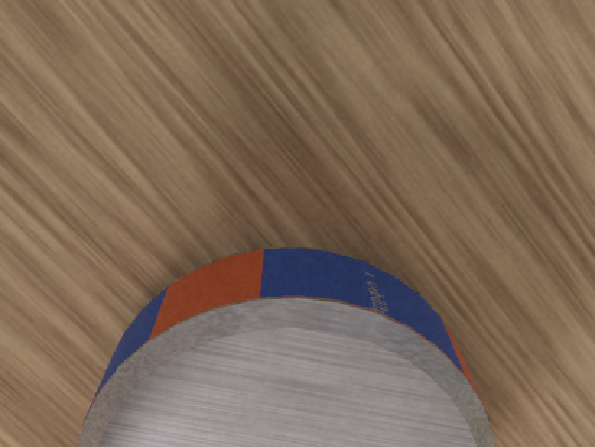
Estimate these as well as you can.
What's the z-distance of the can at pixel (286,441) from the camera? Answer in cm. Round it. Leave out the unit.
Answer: 15
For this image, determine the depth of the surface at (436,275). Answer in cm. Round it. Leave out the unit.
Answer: 18
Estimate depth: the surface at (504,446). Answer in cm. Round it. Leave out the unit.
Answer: 19
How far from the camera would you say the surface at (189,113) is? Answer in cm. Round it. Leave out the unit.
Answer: 16
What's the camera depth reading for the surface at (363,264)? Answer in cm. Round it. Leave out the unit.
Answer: 17
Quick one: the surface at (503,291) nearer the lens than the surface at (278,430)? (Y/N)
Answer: N.
